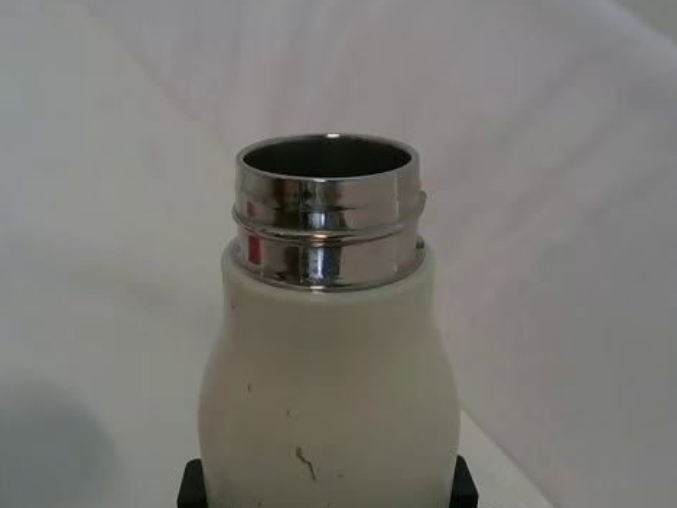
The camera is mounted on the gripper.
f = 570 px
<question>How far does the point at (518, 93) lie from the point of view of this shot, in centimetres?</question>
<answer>43 centimetres.</answer>
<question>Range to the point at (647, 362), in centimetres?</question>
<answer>41 centimetres.</answer>
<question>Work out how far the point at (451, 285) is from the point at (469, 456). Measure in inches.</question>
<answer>6 inches.</answer>
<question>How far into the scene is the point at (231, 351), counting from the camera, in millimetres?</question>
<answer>127 millimetres.</answer>
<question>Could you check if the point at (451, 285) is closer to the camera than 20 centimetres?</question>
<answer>No.</answer>
